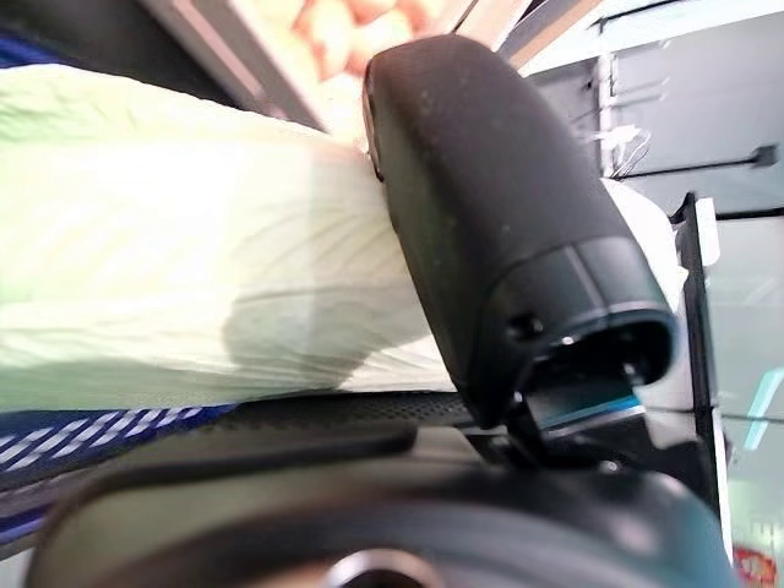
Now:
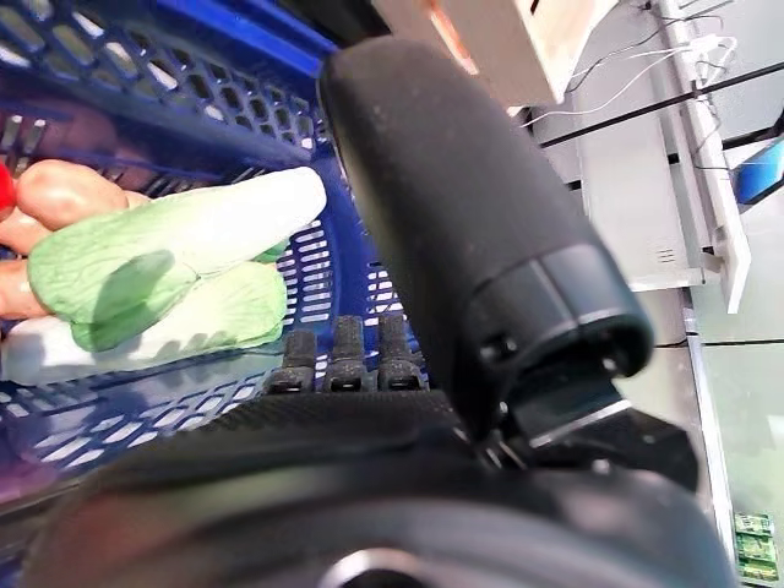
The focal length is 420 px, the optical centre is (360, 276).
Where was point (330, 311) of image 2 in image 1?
hidden
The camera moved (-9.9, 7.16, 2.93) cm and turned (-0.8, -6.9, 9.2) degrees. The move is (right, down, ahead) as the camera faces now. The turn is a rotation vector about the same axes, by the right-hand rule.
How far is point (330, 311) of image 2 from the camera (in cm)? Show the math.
Same point in image 1: hidden, so can't triangulate
Depth by eye ≈ 50.6 cm
